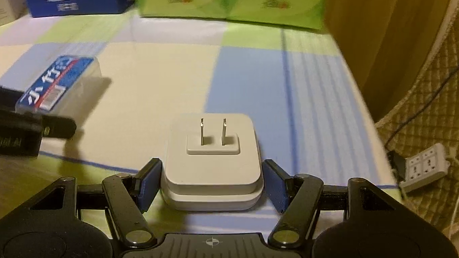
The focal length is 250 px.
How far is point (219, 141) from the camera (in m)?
0.133
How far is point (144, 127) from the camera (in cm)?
20.5
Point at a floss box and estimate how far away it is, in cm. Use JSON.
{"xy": [58, 86], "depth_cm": 18.7}
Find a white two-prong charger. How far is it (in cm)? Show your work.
Location: (213, 160)
Endpoints: (163, 162), (261, 162)
Size in pixels = 261 - 163 = 98 px
Actual size ~ 5.1 cm
Distance = focal length * actual size / size in pixels = 250 * 5.1 / 98 = 13.0 cm
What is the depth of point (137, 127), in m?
0.205
